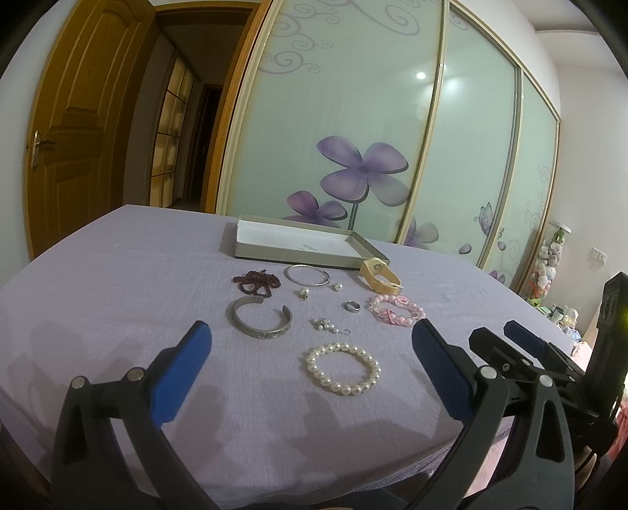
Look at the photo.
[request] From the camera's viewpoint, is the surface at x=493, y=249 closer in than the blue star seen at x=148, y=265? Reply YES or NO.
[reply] Not in view
